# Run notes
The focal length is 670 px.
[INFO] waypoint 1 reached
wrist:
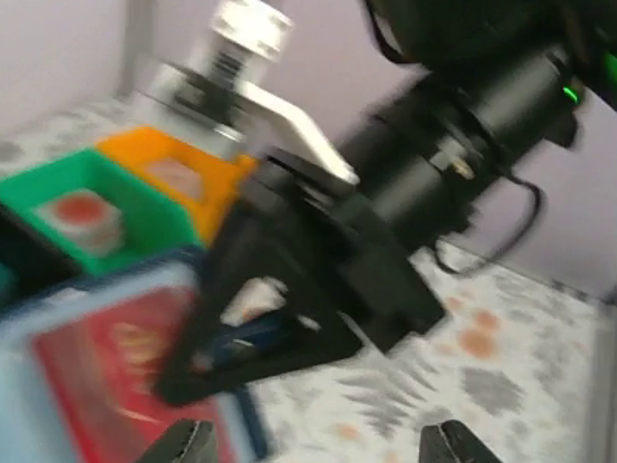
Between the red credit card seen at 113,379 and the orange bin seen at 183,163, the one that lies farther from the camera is the orange bin.
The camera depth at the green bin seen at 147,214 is 66 cm.
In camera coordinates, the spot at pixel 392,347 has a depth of 24 cm.
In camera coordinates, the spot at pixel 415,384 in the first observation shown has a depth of 63 cm.
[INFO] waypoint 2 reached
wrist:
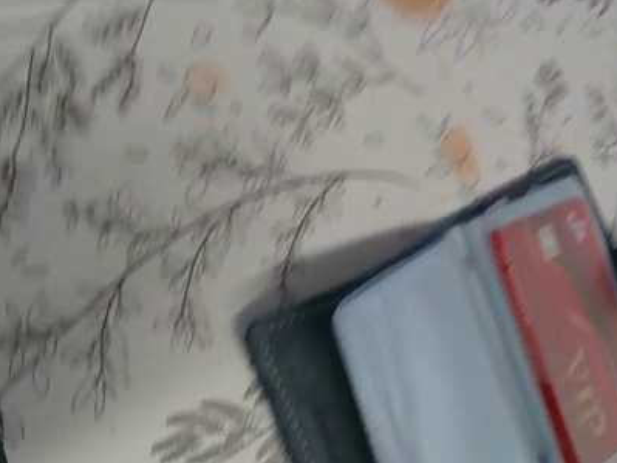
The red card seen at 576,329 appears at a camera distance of 23 cm.
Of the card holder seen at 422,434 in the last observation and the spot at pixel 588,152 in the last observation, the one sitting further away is the spot at pixel 588,152 in the last observation.
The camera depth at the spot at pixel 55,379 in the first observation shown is 24 cm.
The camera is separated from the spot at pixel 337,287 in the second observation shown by 19 cm.
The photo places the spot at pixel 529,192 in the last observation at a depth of 24 cm.
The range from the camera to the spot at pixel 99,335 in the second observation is 16 cm.
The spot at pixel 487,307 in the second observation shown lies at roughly 21 cm from the camera.
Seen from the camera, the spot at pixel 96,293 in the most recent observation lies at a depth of 16 cm.
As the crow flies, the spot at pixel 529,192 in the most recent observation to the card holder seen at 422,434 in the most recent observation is 10 cm.
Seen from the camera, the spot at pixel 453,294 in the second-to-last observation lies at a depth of 74 cm.
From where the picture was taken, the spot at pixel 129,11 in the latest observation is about 17 cm away.
